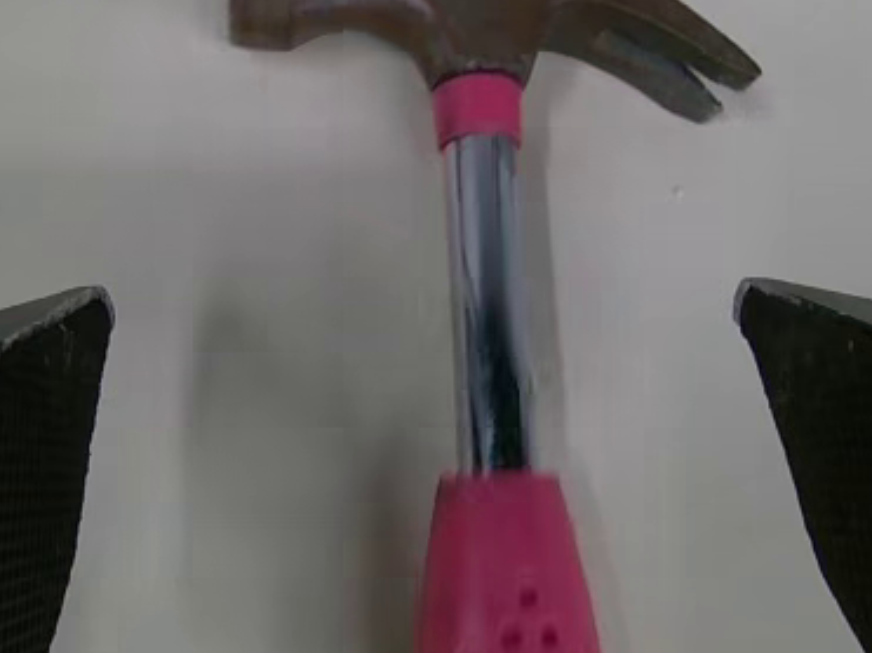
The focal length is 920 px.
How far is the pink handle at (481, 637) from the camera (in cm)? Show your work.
Real size ≈ 2.1 cm
Endpoints: (419, 637), (595, 637)
Size in the image = 595 − 419 = 176 px
Distance = focal length × real size / size in the image = 920 × 2.1 / 176 = 11.0 cm
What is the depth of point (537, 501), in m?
0.112
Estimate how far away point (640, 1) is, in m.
0.138
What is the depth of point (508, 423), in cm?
11.5
